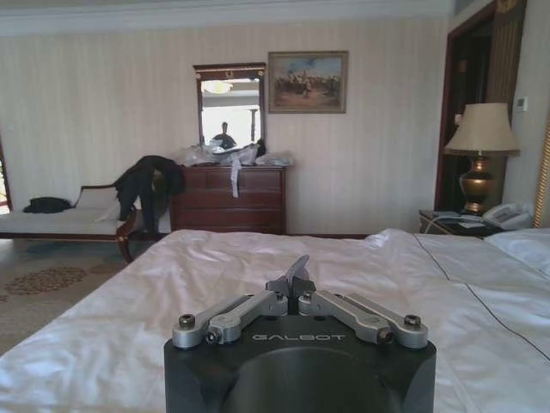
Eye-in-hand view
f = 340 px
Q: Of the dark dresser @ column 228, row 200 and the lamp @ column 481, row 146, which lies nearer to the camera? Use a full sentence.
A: When the dark dresser @ column 228, row 200 and the lamp @ column 481, row 146 are compared by distance to the camera, the closer is the lamp.
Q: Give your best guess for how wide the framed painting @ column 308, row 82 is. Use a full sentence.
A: Side to side, the width of the framed painting @ column 308, row 82 is about 2.7 ft.
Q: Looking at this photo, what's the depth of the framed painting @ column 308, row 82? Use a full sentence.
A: The photo places the framed painting @ column 308, row 82 at a depth of 11.4 ft.
